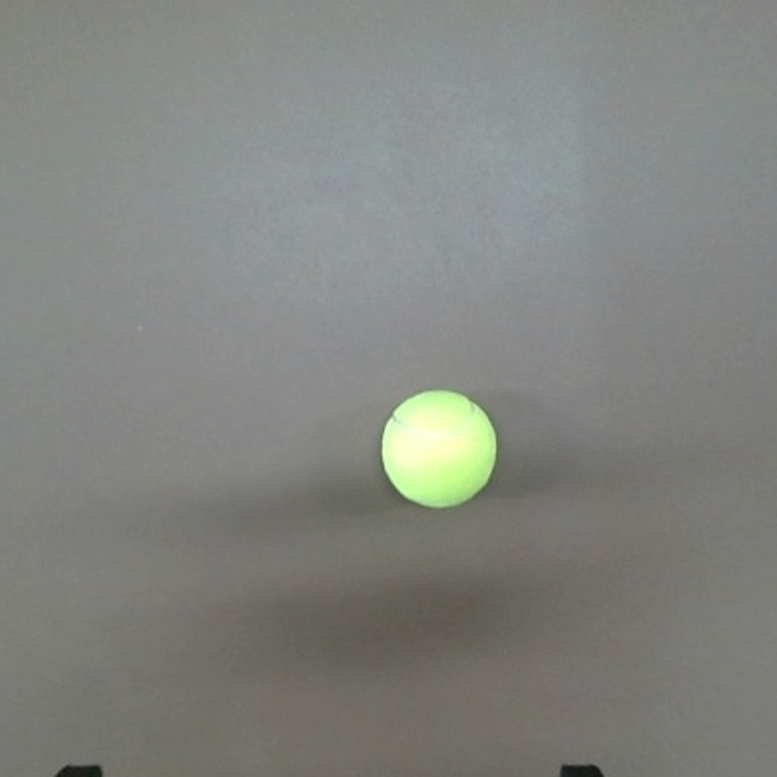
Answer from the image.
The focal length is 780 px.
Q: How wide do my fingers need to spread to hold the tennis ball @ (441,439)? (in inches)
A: I'd say 2.5 inches.
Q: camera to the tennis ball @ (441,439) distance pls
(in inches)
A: It's 17.0 inches away.
